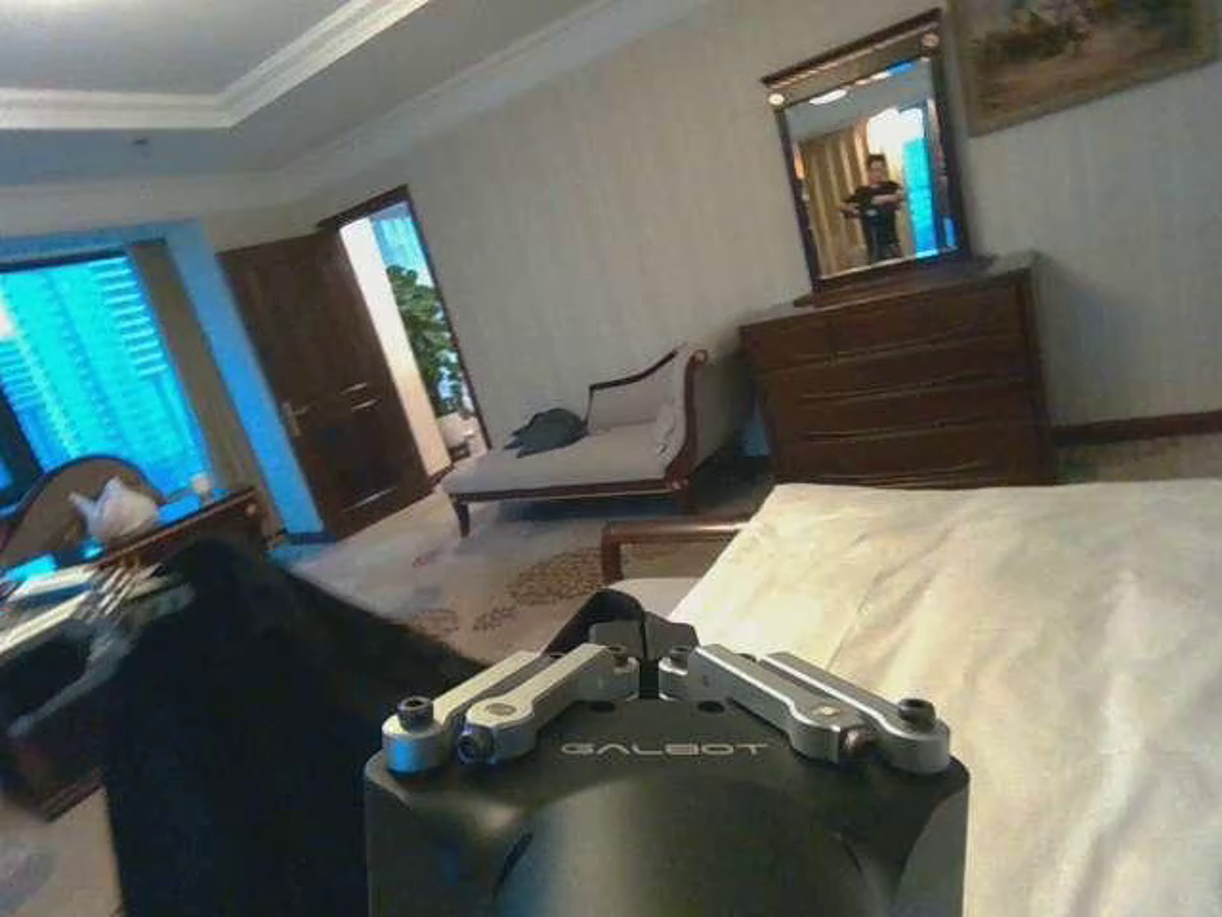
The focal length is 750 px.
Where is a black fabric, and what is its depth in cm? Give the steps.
Pixel: (558, 428)
Edges: (510, 440), (583, 422)
Size in the image = √((583 − 510)² + (440 − 422)²) = 75 px
Real size ≈ 46.8 cm
Distance = focal length × real size / size in the image = 750 × 46.8 / 75 = 468.0 cm
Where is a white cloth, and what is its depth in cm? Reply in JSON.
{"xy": [1051, 612], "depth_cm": 116.2}
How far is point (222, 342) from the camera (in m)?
4.862
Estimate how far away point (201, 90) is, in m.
3.567
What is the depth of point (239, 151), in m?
4.269
